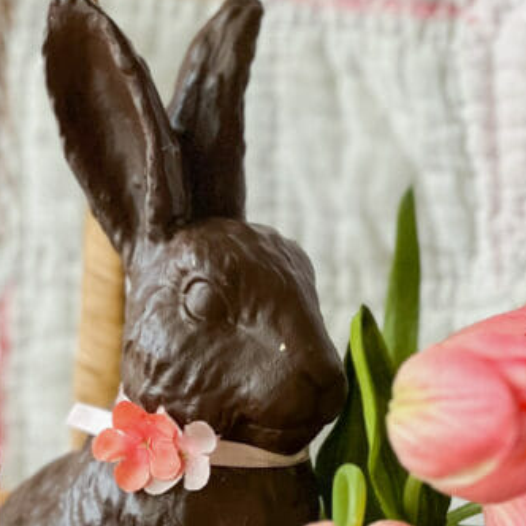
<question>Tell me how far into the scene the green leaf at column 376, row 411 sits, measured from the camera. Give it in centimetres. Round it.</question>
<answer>It's 45 cm away.</answer>
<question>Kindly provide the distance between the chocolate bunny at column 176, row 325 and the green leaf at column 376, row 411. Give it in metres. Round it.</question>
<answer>Straight line: 0.06 m.</answer>
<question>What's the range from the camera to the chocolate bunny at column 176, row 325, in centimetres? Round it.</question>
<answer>47 cm or so.</answer>
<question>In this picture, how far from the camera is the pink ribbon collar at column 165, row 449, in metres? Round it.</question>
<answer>Roughly 0.46 m from the viewpoint.</answer>
